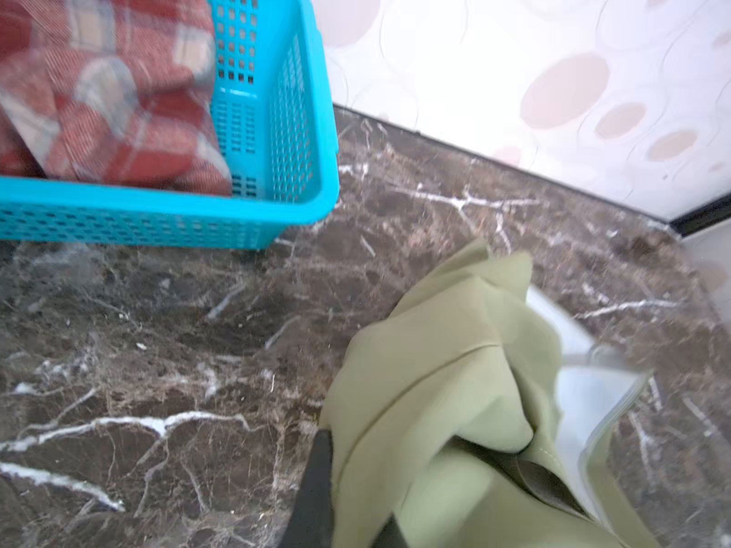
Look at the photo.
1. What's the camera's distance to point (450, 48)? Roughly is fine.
Around 40 cm.
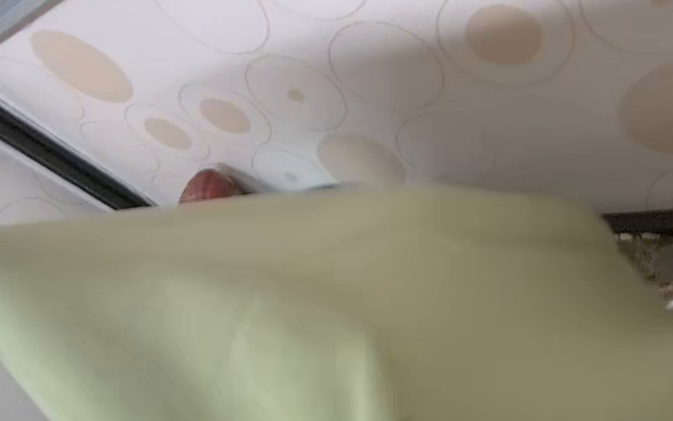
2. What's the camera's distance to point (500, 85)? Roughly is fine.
Around 47 cm.
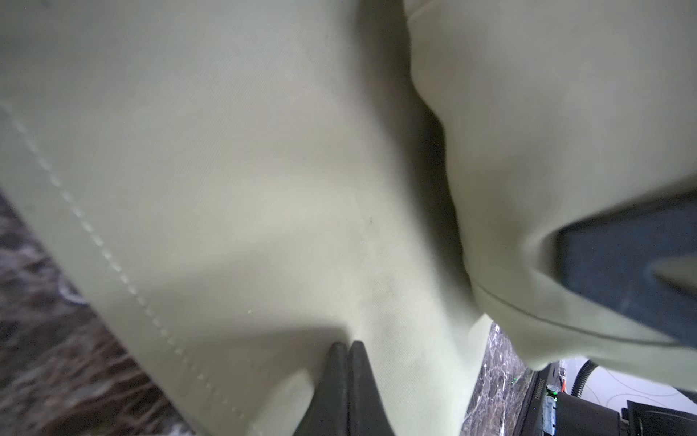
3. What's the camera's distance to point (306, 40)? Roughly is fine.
Around 8 cm.
